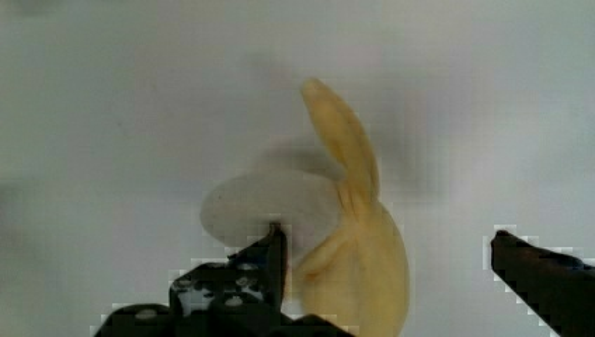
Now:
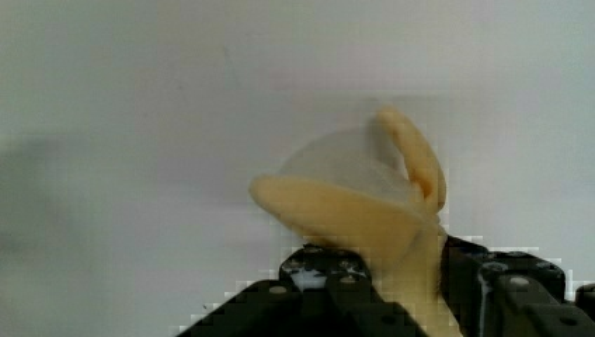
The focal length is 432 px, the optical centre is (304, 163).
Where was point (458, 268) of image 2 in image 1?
on the gripper
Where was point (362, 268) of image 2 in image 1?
on the gripper
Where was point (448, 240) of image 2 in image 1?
on the gripper
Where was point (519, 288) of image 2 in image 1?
on the gripper
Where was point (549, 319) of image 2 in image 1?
on the gripper
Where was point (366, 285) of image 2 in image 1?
on the gripper
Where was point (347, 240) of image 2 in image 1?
moved
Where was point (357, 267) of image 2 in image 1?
on the gripper
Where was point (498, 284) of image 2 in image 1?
on the gripper
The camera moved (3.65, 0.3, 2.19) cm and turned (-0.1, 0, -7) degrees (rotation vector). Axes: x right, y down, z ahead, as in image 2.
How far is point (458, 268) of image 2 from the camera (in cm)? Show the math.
Same point in image 1: it moves with the camera, so can't triangulate
Estimated depth ≈ 14.5 cm
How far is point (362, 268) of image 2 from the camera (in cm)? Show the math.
Same point in image 1: it moves with the camera, so can't triangulate
Estimated depth ≈ 12.4 cm
